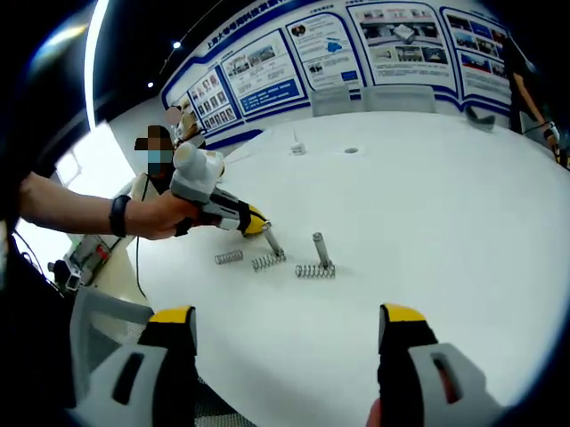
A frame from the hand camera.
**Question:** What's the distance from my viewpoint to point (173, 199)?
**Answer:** 9.0 inches

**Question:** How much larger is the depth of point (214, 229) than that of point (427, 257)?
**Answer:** 8.5 inches

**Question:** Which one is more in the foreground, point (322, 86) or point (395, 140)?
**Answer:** Point (395, 140)

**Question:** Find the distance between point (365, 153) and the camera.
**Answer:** 17.8 inches

